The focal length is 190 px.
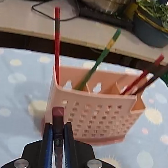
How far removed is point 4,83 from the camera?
1.413ft

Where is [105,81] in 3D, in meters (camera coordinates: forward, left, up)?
(0.352, -0.041, 0.004)

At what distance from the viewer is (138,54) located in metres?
0.71

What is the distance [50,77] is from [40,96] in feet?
0.26

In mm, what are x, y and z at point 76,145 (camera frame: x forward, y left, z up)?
(96, 3, -33)

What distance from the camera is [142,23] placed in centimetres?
78.3

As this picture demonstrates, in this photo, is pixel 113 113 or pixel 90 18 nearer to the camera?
pixel 113 113

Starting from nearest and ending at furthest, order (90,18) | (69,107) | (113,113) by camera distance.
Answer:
(69,107)
(113,113)
(90,18)

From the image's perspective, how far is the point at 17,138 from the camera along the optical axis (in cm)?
33.7

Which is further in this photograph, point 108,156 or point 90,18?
point 90,18

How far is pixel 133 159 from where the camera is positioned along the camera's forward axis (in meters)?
0.38

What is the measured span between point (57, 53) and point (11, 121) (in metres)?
0.18

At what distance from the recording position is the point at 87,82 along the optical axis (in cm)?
34.1

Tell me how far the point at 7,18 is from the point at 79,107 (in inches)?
19.67

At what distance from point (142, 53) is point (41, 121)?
51.9 centimetres

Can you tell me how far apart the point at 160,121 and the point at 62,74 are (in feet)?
1.11

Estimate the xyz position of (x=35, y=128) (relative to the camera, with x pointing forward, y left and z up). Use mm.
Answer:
(369, 99, -92)

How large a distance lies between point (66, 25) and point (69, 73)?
427 millimetres

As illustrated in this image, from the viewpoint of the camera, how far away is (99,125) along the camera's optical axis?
33.7cm

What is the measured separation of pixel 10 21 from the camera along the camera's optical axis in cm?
59.8

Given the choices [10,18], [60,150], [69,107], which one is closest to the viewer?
[60,150]

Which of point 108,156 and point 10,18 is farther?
point 10,18

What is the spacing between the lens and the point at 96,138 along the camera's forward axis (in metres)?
0.37
